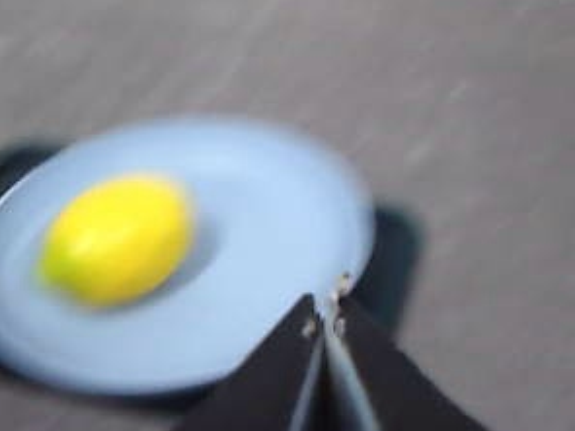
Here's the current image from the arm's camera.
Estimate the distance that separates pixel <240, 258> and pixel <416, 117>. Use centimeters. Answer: 19.1 cm
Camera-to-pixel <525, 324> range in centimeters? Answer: 44.5 cm
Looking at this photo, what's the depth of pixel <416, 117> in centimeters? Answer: 59.4 cm
